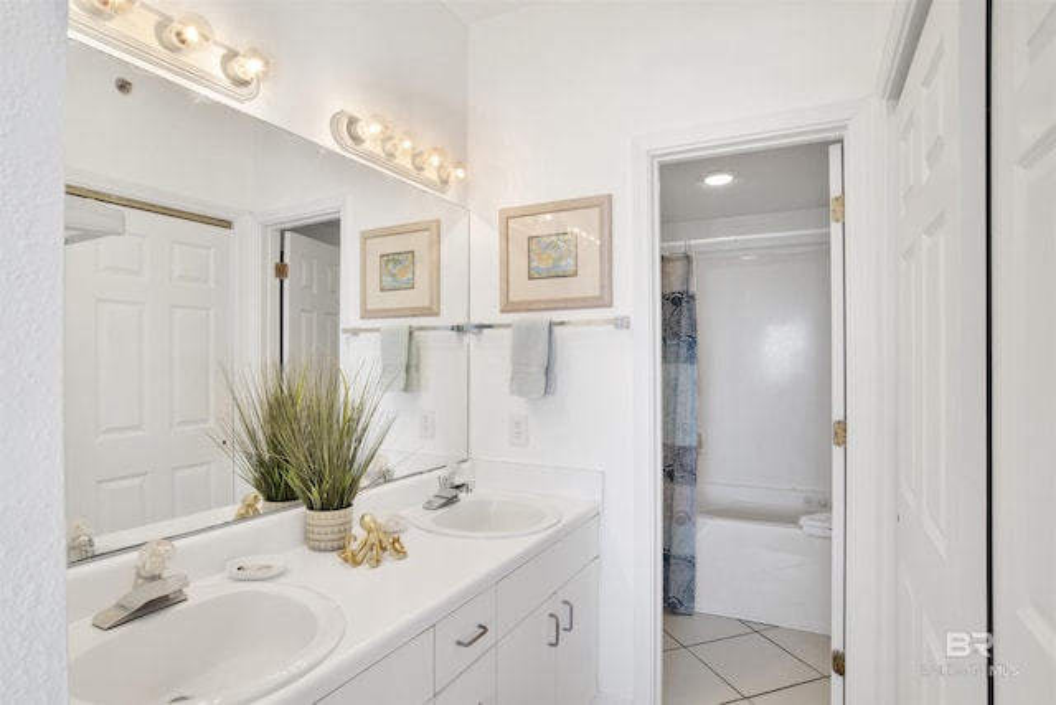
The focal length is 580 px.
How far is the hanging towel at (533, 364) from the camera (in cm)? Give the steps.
Endpoints: (532, 319), (529, 400)
Real size ≈ 30.1 cm
Size in the image = √((532 − 529)² + (400 − 319)²) = 81 px
Distance = focal length × real size ÷ size in the image = 580 × 30.1 ÷ 81 = 215.5 cm
